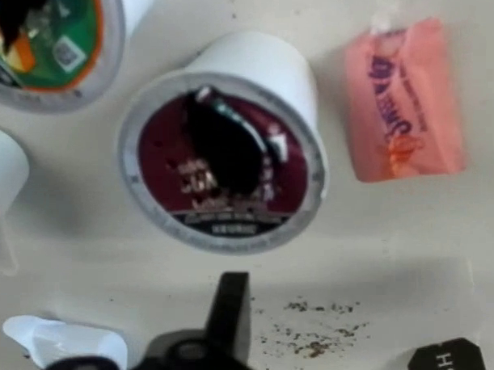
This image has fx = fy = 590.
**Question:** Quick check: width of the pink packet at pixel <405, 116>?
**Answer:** 1.1 inches

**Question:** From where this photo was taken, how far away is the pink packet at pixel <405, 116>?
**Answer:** 6.5 inches

